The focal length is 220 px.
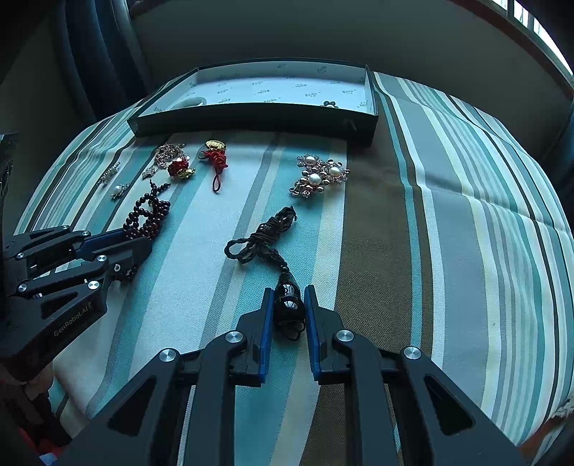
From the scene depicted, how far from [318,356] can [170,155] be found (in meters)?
0.240

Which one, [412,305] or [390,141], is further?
[390,141]

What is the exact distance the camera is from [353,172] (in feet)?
0.584

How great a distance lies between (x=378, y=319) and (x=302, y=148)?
161 millimetres

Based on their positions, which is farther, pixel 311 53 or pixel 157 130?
pixel 311 53

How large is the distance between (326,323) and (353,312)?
42mm

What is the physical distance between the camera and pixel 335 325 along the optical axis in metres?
0.086

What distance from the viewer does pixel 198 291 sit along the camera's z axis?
13.3 centimetres

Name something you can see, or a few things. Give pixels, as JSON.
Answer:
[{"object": "dark cord pendant", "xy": [262, 240]}]

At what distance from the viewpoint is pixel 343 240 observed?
14.6 centimetres

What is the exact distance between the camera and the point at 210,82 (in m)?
0.327

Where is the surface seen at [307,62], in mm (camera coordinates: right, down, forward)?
(29, -307, 288)

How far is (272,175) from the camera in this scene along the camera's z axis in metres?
0.180

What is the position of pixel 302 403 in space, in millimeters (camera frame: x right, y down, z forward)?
(7, 90, 97)

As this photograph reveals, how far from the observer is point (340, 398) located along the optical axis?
97 mm

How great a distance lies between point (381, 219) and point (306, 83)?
275 mm

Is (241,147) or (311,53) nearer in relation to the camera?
(241,147)

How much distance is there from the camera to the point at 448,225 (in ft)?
0.481
